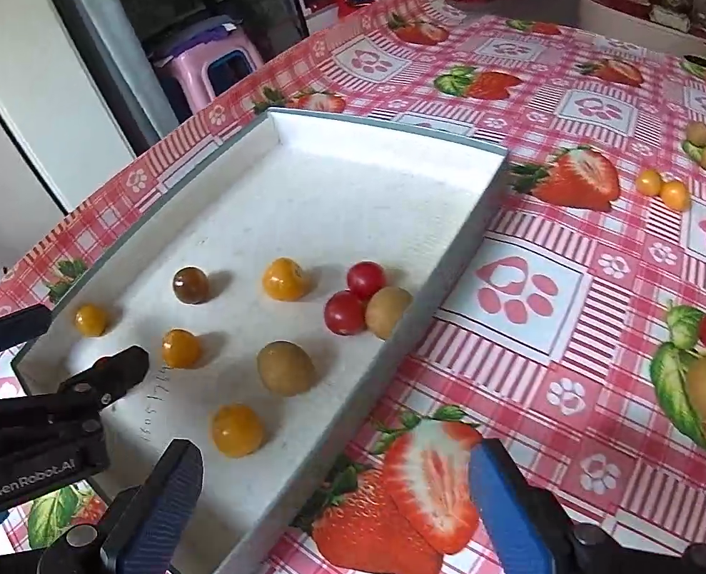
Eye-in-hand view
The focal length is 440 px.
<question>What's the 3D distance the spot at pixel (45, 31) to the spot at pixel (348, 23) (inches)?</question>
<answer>38.3 inches.</answer>
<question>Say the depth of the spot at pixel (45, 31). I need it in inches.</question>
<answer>31.8 inches.</answer>
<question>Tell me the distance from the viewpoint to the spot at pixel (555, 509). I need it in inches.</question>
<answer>3.0 inches.</answer>
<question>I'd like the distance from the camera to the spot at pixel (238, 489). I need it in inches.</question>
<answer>7.1 inches.</answer>
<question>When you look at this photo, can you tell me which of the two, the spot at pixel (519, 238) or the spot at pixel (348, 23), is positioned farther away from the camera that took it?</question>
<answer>The spot at pixel (348, 23).</answer>
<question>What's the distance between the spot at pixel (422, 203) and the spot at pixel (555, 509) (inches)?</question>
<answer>9.1 inches.</answer>
